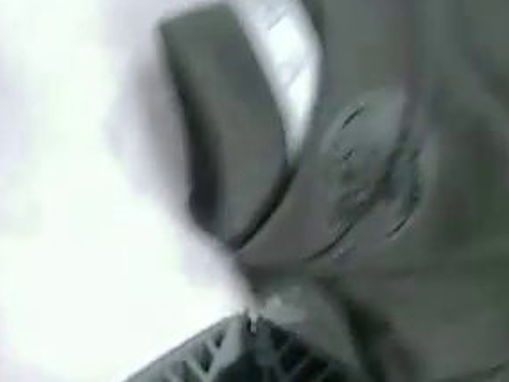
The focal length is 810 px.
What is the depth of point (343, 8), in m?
0.19
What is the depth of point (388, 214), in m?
0.20
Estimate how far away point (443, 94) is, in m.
0.20
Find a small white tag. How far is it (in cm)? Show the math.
Location: (273, 13)
Endpoints: (264, 74), (321, 53)
Span in pixels = sqrt((321 - 264)**2 + (74 - 53)**2) = 61 px
True span ~ 1.5 cm
Distance from the camera = focal length * true span / span in pixels = 810 * 1.5 / 61 = 19.9 cm
